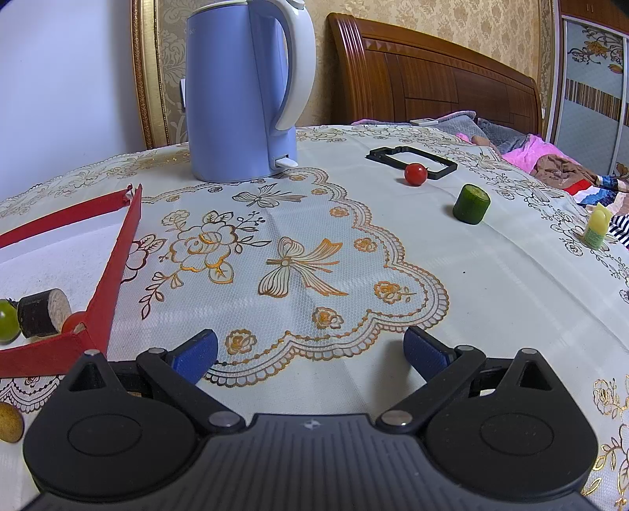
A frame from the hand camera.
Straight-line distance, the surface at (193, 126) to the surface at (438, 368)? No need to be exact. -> 36 centimeters
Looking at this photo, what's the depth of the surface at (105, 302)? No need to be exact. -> 15 centimeters
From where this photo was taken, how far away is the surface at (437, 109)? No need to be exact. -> 103 centimeters
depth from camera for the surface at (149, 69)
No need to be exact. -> 58 centimeters
